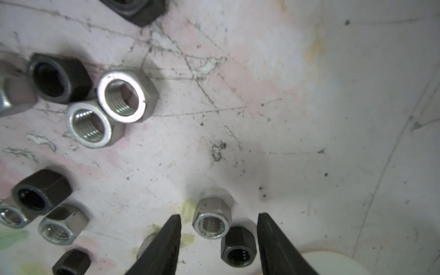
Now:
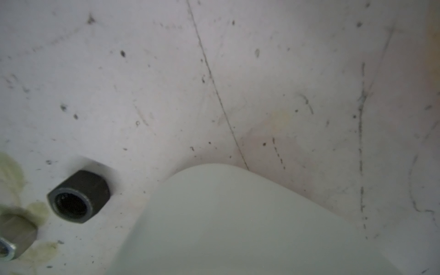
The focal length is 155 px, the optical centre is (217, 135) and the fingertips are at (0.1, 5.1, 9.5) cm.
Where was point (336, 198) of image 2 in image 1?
out of view
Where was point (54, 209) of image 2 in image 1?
[224, 258]
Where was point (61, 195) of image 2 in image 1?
[235, 250]
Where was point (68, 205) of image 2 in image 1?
[235, 256]
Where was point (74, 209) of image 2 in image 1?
[238, 258]
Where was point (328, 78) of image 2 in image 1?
out of view
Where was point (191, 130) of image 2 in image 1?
[334, 226]
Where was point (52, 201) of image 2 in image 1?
[227, 253]
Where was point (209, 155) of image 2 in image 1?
[334, 243]
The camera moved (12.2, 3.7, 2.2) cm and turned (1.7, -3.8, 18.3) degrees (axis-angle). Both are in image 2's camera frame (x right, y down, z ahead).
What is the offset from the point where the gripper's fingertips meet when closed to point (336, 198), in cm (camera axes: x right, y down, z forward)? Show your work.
Match in image 1: out of view, so can't triangulate
Estimated depth ≈ 10.0 cm
Right of the camera ≈ 7.7 cm
Down from the camera ≈ 3.8 cm
From the fingertips = (right, down, depth) − fingertips = (7.7, 3.8, 10.0) − (0.1, 5.1, 9.5) = (7.6, -1.3, 0.5) cm
Between the fingers? no
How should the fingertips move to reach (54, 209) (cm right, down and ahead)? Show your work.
Match in image 1: (224, 258)
Lens distortion: small
Without the rotation = (224, 258) rotated by (-1.7, 3.8, -18.3) degrees = (275, 257)
Disparity in x = 275 − 54 = 221 px
Pixels from centre = 275 − 217 = 58 px
Depth = (focal length × move right − pixels from centre × move ahead) ÷ disparity = (155 × 12.2 − 58 × 2.2) ÷ 221 = (1891 − 127.6) ÷ 221 = 1763.4 ÷ 221 = 8.0 cm
Right of the camera ≈ -8.4 cm
Down from the camera ≈ 3.6 cm
From the fingertips = (right, down, depth) − fingertips = (-8.4, 3.6, 8.0) − (0.1, 5.1, 9.5) = (-8.5, -1.5, -1.5) cm
Between the fingers? no
